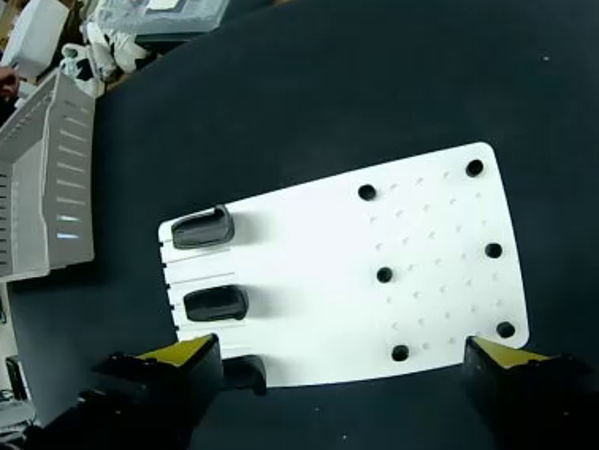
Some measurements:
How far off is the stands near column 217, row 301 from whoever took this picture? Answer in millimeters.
Around 243 millimeters.
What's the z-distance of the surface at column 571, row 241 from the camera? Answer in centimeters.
Around 19.2 centimeters.
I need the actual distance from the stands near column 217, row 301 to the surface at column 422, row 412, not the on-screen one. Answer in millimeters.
Around 184 millimeters.
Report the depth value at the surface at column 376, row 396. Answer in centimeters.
Around 23.8 centimeters.
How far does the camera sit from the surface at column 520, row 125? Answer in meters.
Around 0.210 meters.
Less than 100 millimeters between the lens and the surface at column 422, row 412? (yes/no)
No.
